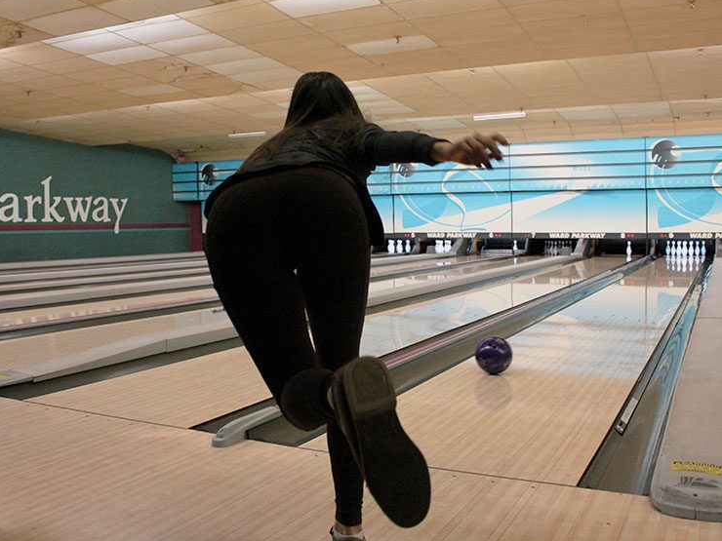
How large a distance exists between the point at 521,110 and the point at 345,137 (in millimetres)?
8895

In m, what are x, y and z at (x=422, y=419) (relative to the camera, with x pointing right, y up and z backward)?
(0.22, -0.52, -2.54)

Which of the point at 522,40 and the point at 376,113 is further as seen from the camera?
the point at 376,113

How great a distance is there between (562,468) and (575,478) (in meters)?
0.08

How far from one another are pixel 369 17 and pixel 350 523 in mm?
4741

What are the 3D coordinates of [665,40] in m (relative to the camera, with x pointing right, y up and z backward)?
(2.51, 1.89, -5.95)

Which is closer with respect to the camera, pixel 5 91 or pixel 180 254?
pixel 5 91

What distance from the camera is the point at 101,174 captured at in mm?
12858

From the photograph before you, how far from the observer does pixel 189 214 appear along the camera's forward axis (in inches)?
592

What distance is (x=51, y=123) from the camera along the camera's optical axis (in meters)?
10.3

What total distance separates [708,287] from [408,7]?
3449 mm

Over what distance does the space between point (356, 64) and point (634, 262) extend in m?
5.49

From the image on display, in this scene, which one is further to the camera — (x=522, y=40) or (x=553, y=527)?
(x=522, y=40)

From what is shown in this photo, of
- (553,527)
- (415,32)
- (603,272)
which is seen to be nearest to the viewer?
(553,527)

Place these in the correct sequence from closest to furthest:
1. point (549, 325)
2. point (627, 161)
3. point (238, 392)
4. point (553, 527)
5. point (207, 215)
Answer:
point (207, 215) → point (553, 527) → point (238, 392) → point (549, 325) → point (627, 161)

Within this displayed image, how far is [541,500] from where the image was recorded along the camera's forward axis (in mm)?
1768

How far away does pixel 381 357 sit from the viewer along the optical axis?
11.6 ft

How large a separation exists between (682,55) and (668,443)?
19.2 ft

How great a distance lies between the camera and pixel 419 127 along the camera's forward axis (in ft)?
37.2

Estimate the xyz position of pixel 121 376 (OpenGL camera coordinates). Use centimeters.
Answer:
(-107, -48, -324)

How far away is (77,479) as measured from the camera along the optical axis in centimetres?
193

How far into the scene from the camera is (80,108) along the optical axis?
8.73 meters

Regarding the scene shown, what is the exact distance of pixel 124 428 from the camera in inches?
95.0
